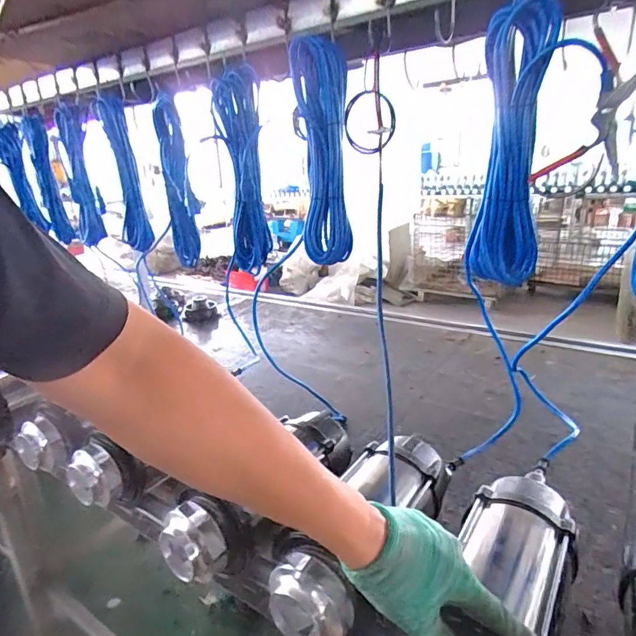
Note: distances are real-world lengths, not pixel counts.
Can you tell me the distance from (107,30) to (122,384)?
113.2 centimetres

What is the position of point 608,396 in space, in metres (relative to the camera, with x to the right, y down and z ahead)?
(0.641, 0.174, 1.004)

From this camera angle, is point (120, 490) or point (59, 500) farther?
point (59, 500)

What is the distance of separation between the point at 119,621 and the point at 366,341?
3.905 feet

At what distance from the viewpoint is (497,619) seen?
0.37 m

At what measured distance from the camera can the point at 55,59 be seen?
125.4cm

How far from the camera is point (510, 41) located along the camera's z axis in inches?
21.25

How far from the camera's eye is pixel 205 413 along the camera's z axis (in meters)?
0.35

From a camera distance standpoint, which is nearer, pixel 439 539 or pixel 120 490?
pixel 439 539

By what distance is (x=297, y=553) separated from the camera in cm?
49.3

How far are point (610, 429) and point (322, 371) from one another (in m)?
0.65

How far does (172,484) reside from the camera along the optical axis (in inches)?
30.55

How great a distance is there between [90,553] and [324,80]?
5.587ft

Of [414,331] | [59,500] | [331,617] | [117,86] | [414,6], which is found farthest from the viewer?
[59,500]

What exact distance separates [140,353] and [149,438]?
0.06 meters

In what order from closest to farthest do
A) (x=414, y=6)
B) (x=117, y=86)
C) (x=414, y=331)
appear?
1. (x=414, y=6)
2. (x=117, y=86)
3. (x=414, y=331)

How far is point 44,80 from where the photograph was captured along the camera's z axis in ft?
4.30

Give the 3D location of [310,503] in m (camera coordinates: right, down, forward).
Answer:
(-0.006, 0.142, 0.349)

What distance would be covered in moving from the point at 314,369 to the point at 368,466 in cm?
59.9

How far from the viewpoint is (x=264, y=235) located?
0.95 meters

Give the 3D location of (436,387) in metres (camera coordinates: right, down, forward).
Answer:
(0.285, 0.166, 1.093)

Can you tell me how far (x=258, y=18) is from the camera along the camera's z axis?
0.84 m

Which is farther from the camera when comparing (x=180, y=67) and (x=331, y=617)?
(x=180, y=67)
